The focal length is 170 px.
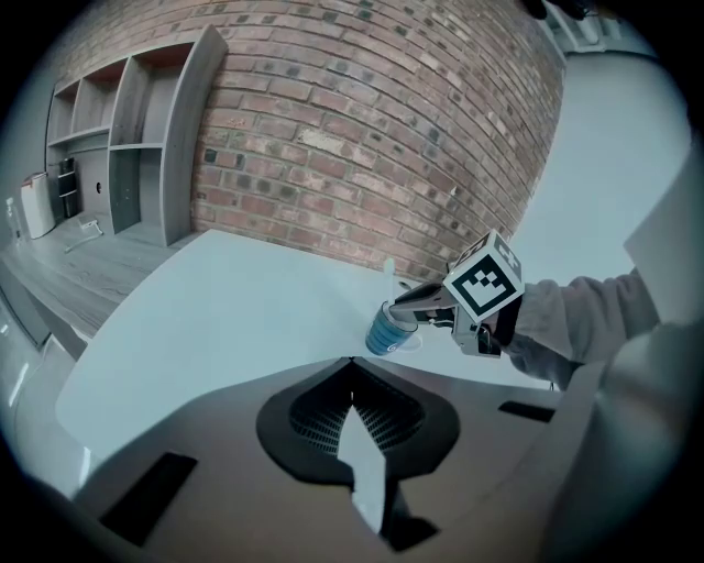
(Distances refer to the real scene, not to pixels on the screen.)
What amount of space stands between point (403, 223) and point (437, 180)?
0.19 metres

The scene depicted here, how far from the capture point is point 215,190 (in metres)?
0.38

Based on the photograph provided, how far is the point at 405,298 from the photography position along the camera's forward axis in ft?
0.88

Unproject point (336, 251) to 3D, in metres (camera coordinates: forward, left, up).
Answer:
(0.571, 0.048, 0.098)

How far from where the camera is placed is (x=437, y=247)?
0.63 meters

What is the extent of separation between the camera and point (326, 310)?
1.198 feet

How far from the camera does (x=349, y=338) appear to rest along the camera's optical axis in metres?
0.33

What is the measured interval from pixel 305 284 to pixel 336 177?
0.32 meters

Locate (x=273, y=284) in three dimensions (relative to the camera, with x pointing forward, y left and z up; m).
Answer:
(0.366, 0.178, -0.011)

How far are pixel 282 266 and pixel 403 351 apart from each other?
37.2cm

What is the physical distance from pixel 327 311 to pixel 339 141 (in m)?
0.45

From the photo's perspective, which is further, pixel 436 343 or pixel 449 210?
pixel 449 210

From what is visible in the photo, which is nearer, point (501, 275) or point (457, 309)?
point (501, 275)

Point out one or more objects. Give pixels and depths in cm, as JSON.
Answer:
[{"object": "cup", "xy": [384, 329], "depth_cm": 26.4}]

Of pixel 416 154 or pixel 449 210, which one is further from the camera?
pixel 449 210

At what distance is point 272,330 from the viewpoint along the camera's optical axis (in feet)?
0.89

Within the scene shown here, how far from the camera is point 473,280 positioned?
14.5cm

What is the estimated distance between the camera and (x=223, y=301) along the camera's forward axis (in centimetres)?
27.0
